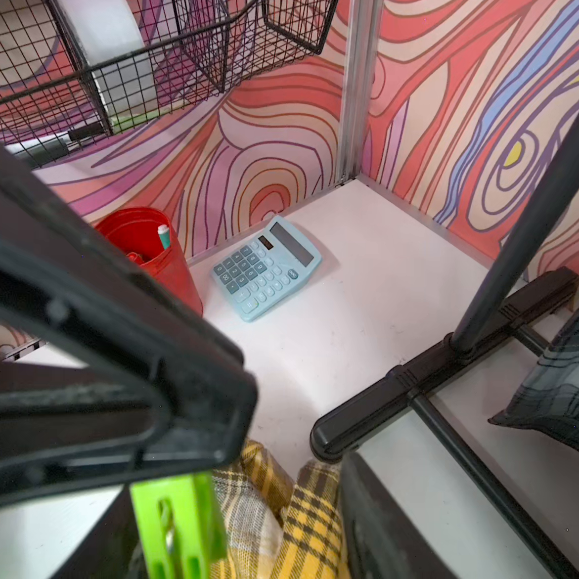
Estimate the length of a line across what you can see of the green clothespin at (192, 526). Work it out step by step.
Real span ≈ 1.6 cm
Opposite edges: (139, 536), (223, 521)
Apparent span = √((223 − 139)² + (536 − 521)²) = 85 px
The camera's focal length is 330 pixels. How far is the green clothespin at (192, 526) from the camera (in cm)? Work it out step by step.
Depth = focal length × real span ÷ apparent span = 330 × 1.6 ÷ 85 = 6.2 cm
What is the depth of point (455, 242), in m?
0.529
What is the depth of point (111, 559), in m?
0.060
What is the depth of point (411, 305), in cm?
46.5
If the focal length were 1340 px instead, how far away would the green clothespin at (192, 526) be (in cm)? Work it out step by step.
Depth = focal length × real span ÷ apparent span = 1340 × 1.6 ÷ 85 = 25.2 cm
